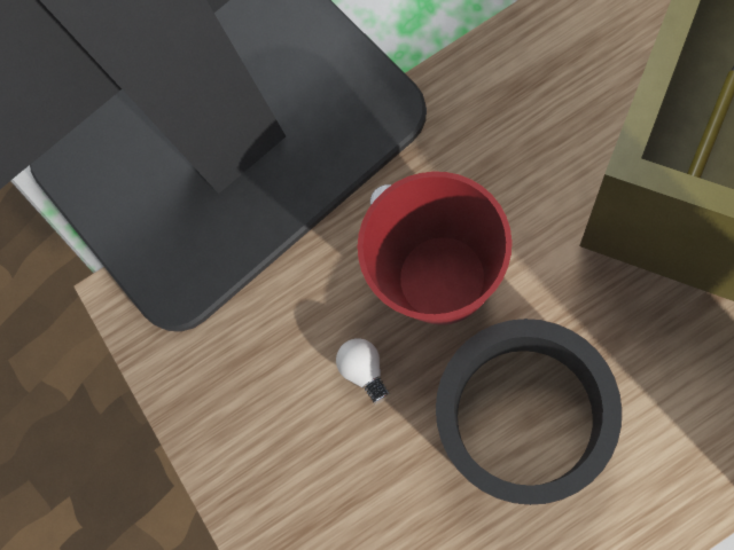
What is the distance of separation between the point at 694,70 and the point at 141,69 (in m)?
0.33

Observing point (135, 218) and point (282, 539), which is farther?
point (135, 218)

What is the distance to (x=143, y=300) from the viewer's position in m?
0.52

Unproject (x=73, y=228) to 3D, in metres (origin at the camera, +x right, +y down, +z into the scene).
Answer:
(-0.183, -0.029, 0.543)

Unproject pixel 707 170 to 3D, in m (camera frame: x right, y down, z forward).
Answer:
(0.202, -0.062, 0.500)

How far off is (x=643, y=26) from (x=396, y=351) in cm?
25.6

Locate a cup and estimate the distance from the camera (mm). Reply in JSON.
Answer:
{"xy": [435, 246], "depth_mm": 511}

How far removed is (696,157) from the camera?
1.626ft

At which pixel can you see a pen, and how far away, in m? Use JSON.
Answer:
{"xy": [717, 118], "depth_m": 0.499}

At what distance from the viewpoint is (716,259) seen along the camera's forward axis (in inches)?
16.98

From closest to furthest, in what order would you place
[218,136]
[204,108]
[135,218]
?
[204,108] → [218,136] → [135,218]

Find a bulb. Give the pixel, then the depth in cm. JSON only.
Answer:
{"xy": [362, 368], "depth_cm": 48.1}

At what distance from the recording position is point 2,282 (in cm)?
129.9

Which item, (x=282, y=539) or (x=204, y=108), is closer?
(x=204, y=108)

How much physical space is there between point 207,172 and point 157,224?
5.5cm

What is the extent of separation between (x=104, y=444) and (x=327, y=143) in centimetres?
82.9

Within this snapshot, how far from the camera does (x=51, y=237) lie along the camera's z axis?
4.283 ft

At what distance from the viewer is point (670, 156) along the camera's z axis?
0.51 m

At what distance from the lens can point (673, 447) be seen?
468 millimetres

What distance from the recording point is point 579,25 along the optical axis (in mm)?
537
